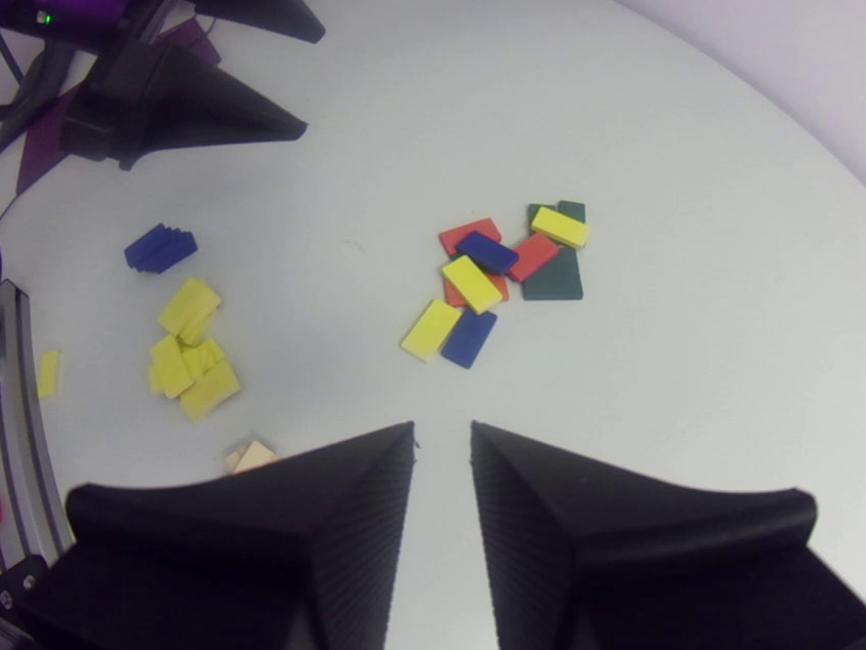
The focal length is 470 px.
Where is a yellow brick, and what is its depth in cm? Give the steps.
Pixel: (437, 321)
Endpoints: (413, 354), (448, 305)
Span in pixels = √((448 - 413)² + (354 - 305)²) = 60 px
Real span ≈ 4.1 cm
Distance = focal length · real span / span in pixels = 470 · 4.1 / 60 = 32.1 cm
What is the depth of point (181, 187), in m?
0.391
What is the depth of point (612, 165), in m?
0.391
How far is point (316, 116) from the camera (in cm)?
43.1
